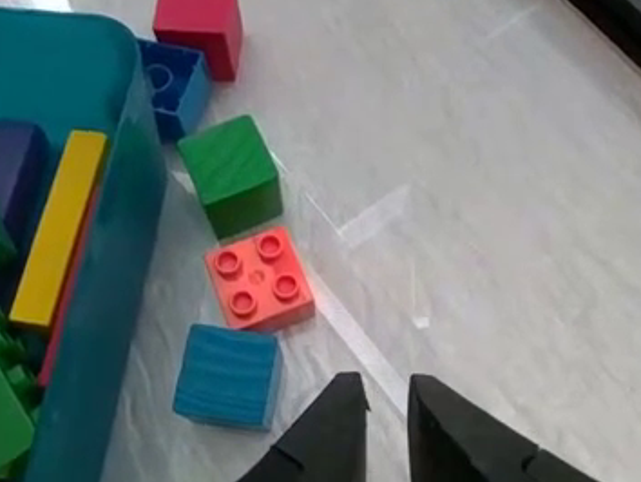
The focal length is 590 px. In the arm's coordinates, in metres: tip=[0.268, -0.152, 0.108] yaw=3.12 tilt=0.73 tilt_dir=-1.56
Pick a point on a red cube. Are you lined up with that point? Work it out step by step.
Red cube: pixel (194, 17)
Going straight down, the gripper lands at: (358, 470)
Offset right in the image ≈ -0.065 m
Offset up in the image ≈ 0.172 m
Image right, in the arm's axes = (cos(yaw), sin(yaw)) = (cos(3.12), sin(3.12)) = (-1.000, 0.022)
Image up, in the arm's axes = (-sin(yaw), cos(yaw)) = (-0.022, -1.000)
Move = offset right * image right + offset up * image up = -0.065 * (-1.000, 0.022) + 0.172 * (-0.022, -1.000) = (0.061, -0.173) m
Target = tip + move = (0.268, -0.152) + (0.061, -0.173) = (0.329, -0.325) m
Length of the move = sqrt(0.061^2 + (-0.173)^2) = 0.183 m
Lined up (within 0.02 m)? 0.183 >= 0.02, so no
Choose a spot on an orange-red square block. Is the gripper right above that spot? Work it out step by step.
Orange-red square block: pixel (261, 283)
Going straight down, the gripper lands at: (358, 470)
Offset right in the image ≈ -0.035 m
Offset up in the image ≈ 0.063 m
Image right, in the arm's axes = (cos(yaw), sin(yaw)) = (cos(3.12), sin(3.12)) = (-1.000, 0.022)
Image up, in the arm's axes = (-sin(yaw), cos(yaw)) = (-0.022, -1.000)
Move = offset right * image right + offset up * image up = -0.035 * (-1.000, 0.022) + 0.063 * (-0.022, -1.000) = (0.034, -0.064) m
Target = tip + move = (0.268, -0.152) + (0.034, -0.064) = (0.302, -0.216) m
Length of the move = sqrt(0.034^2 + (-0.064)^2) = 0.072 m
Lined up (within 0.02 m)? 0.072 >= 0.02, so no
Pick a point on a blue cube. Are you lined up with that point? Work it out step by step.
Blue cube: pixel (225, 374)
Going straight down, the gripper lands at: (358, 470)
Offset right in the image ≈ -0.044 m
Offset up in the image ≈ 0.027 m
Image right, in the arm's axes = (cos(yaw), sin(yaw)) = (cos(3.12), sin(3.12)) = (-1.000, 0.022)
Image up, in the arm's axes = (-sin(yaw), cos(yaw)) = (-0.022, -1.000)
Move = offset right * image right + offset up * image up = -0.044 * (-1.000, 0.022) + 0.027 * (-0.022, -1.000) = (0.043, -0.028) m
Target = tip + move = (0.268, -0.152) + (0.043, -0.028) = (0.311, -0.180) m
Length of the move = sqrt(0.043^2 + (-0.028)^2) = 0.051 m
Lined up (within 0.02 m)? 0.051 >= 0.02, so no
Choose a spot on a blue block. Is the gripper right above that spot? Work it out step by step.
Blue block: pixel (172, 80)
Going straight down, the gripper lands at: (358, 470)
Offset right in the image ≈ -0.073 m
Offset up in the image ≈ 0.146 m
Image right, in the arm's axes = (cos(yaw), sin(yaw)) = (cos(3.12), sin(3.12)) = (-1.000, 0.022)
Image up, in the arm's axes = (-sin(yaw), cos(yaw)) = (-0.022, -1.000)
Move = offset right * image right + offset up * image up = -0.073 * (-1.000, 0.022) + 0.146 * (-0.022, -1.000) = (0.070, -0.148) m
Target = tip + move = (0.268, -0.152) + (0.070, -0.148) = (0.338, -0.300) m
Length of the move = sqrt(0.070^2 + (-0.148)^2) = 0.164 m
Lined up (within 0.02 m)? 0.164 >= 0.02, so no
